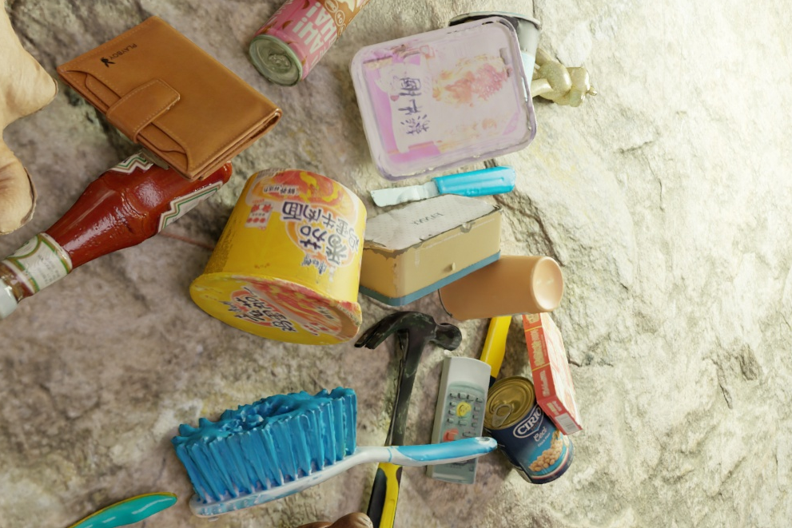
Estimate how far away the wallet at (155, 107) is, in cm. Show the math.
Opposite edges: (57, 67), (281, 115)
True span ~ 17.5 cm
Apparent span = sqrt((281 - 57)**2 + (115 - 67)**2) = 229 px
Focal length ~ 730 px
Distance from the camera = focal length * true span / apparent span = 730 * 17.5 / 229 = 55.8 cm
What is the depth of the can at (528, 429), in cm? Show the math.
Opposite edges: (493, 384), (557, 478)
True span ~ 13.2 cm
Apparent span = sqrt((557 - 493)**2 + (478 - 384)**2) = 114 px
Distance from the camera = focal length * true span / apparent span = 730 * 13.2 / 114 = 84.5 cm
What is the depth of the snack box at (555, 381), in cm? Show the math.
Opposite edges: (538, 312), (564, 433)
True span ~ 14.6 cm
Apparent span = sqrt((564 - 538)**2 + (433 - 312)**2) = 124 px
Distance from the camera = focal length * true span / apparent span = 730 * 14.6 / 124 = 86.0 cm
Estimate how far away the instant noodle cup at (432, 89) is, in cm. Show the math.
Opposite edges: (362, 121), (530, 80)
True span ~ 17.8 cm
Apparent span = sqrt((530 - 362)**2 + (121 - 80)**2) = 173 px
Distance from the camera = focal length * true span / apparent span = 730 * 17.8 / 173 = 75.1 cm
